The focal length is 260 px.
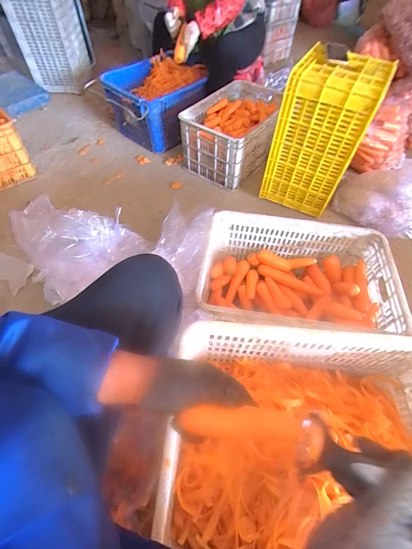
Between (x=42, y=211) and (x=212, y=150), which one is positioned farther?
(x=212, y=150)

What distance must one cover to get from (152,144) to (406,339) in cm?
139.3

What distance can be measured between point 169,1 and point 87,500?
1.813 meters

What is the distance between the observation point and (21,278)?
98.1 cm

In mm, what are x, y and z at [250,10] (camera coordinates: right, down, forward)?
(224, -1335, 1329)

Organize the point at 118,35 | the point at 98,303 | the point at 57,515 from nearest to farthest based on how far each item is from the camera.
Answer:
the point at 57,515 < the point at 98,303 < the point at 118,35

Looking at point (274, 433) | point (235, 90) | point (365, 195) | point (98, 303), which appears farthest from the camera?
point (235, 90)

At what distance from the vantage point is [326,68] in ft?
2.924

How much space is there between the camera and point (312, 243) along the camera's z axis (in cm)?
87.3

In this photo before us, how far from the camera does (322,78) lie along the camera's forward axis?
0.889 m

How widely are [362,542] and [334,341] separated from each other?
414mm

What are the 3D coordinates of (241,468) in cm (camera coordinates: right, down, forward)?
(7.1, 38.7, 52.5)

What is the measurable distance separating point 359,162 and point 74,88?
174.9 centimetres

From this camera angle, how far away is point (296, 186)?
1.139 meters

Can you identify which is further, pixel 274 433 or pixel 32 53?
pixel 32 53

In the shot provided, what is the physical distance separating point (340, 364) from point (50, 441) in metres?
0.690

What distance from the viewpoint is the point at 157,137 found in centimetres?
134.4

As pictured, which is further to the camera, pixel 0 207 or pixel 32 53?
pixel 32 53

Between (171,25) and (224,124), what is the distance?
47.0 centimetres

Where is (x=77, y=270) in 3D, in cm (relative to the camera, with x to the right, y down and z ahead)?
(-40.4, -1.3, 82.8)

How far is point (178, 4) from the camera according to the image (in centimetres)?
125.3

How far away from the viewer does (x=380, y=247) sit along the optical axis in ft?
2.604

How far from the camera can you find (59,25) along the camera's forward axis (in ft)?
5.084
